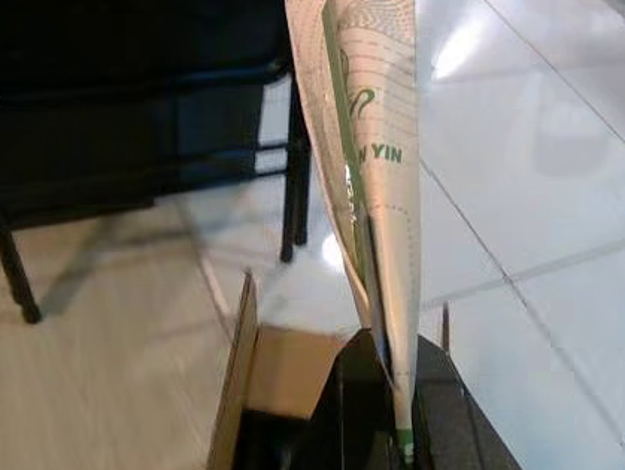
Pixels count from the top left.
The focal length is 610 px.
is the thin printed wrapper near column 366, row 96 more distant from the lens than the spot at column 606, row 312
No
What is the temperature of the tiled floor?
The photo cannot show that.
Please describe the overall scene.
A black gripper at the bottom of the view holds a thin, pale wrapper with green printing above a glossy tiled floor. An open cardboard box lies below it. A piece of black furniture with thin legs stands at the upper left.
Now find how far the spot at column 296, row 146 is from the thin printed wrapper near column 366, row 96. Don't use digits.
Seventy-four centimetres
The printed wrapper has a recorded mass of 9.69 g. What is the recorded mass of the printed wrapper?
The recorded mass of the printed wrapper is 9.69 g.
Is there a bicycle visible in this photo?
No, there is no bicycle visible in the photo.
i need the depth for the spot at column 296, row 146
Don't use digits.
Eighty-two centimetres
